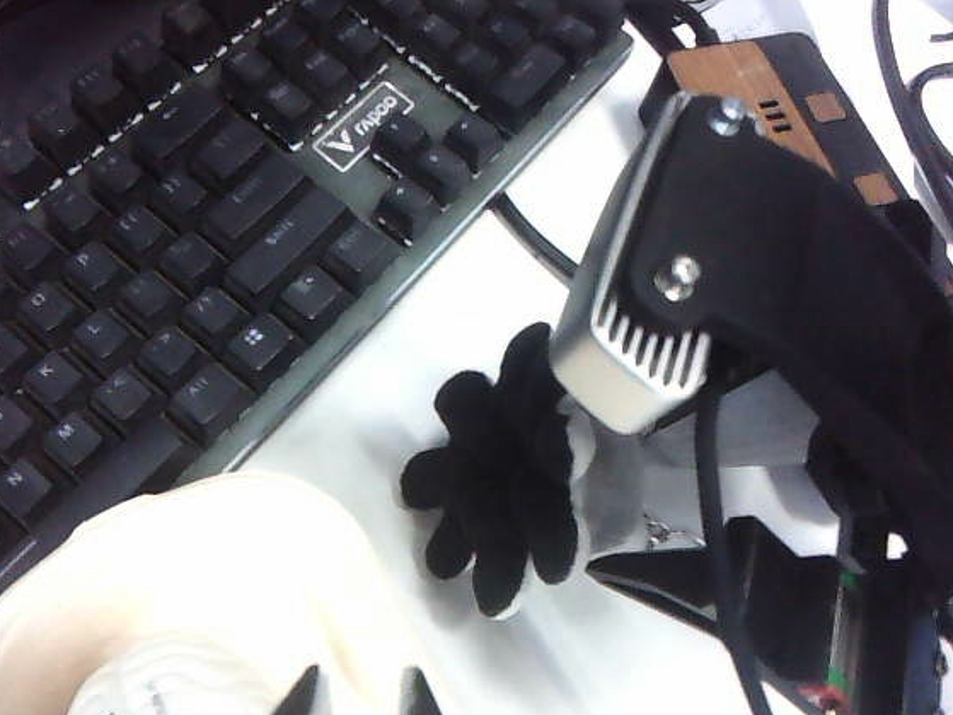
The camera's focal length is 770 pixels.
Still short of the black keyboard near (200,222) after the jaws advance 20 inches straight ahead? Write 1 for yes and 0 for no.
0
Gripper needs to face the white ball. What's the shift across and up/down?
Translate 2.3 inches left and 3.7 inches down.
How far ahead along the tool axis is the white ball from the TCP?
I'd say 2.6 inches.
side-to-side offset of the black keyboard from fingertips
Best guess: 2.9 inches left.
